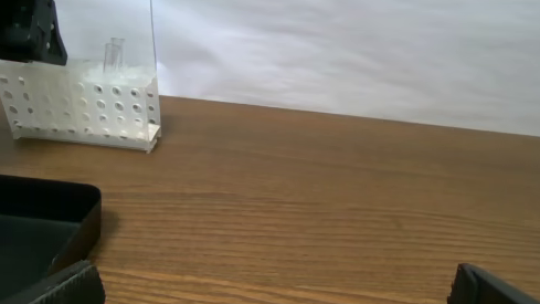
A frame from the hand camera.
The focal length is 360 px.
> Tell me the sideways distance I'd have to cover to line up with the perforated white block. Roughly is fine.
The arm's lateral step to align the jaws with the perforated white block is 26 centimetres left.
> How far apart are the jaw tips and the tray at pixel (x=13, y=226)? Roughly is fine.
Distance from the claw tips to the tray is estimated at 34 centimetres.
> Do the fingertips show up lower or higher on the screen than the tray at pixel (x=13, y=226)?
In the image, the fingertips appear lower than the tray at pixel (x=13, y=226).
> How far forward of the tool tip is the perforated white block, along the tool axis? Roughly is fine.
In the gripper's forward direction, the gap from the tips to the perforated white block measures 36 centimetres.
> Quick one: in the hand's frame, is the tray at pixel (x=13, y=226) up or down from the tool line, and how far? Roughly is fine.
The up/down offset of the tray at pixel (x=13, y=226) from the tool axis, in the gripper's own frame, is 13 centimetres down.
